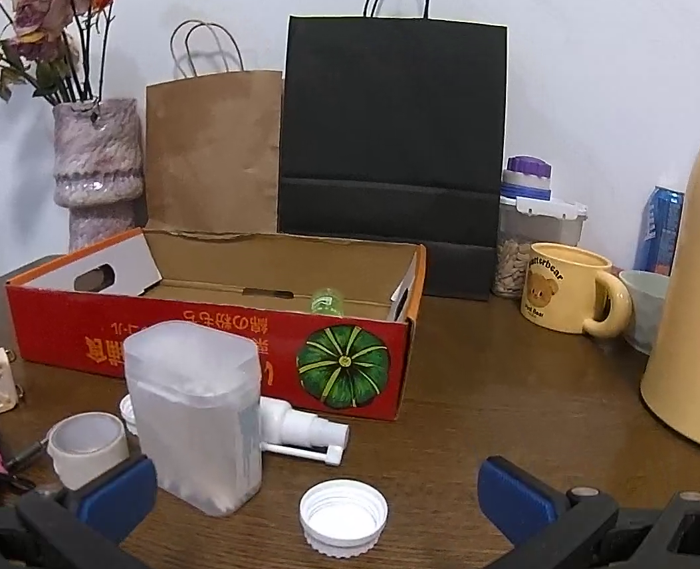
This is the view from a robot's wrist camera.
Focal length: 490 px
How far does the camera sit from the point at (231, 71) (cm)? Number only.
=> 59.8
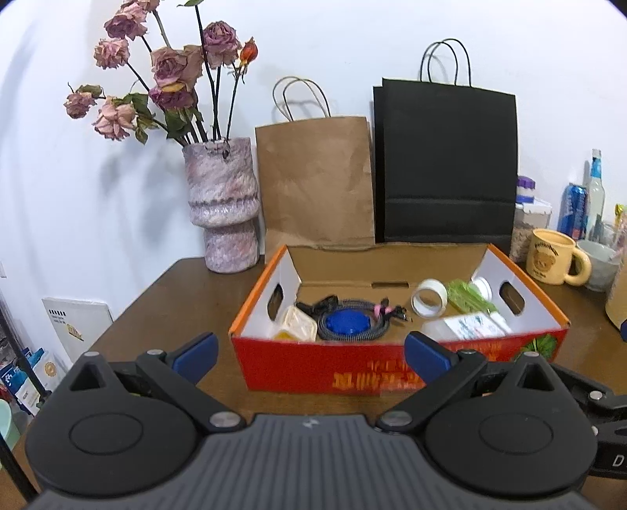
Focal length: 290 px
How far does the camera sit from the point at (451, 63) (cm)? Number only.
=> 44.2
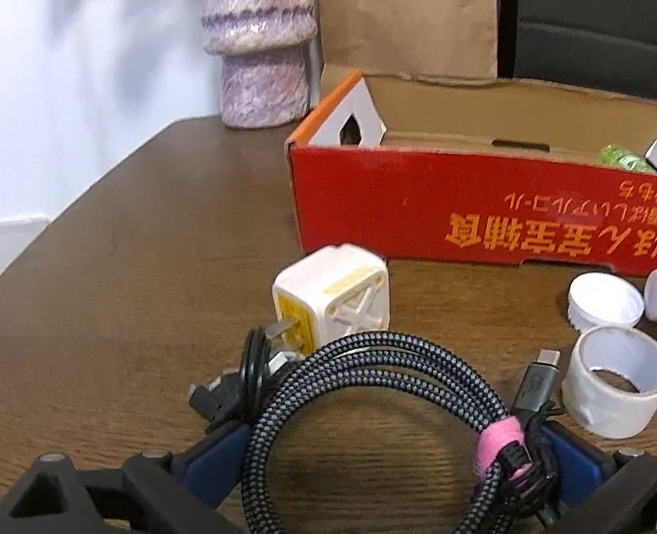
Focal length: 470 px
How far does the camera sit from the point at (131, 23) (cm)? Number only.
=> 58.7
